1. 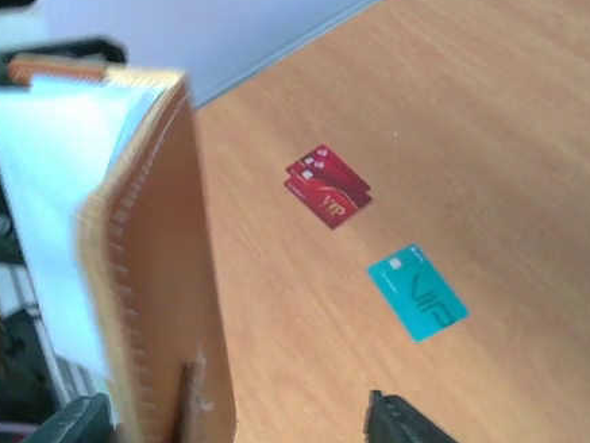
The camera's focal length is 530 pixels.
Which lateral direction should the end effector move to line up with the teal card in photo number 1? Right.
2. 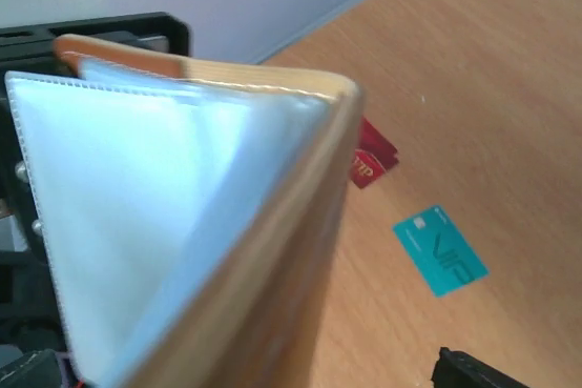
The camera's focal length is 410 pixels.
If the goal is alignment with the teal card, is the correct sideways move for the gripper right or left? Right.
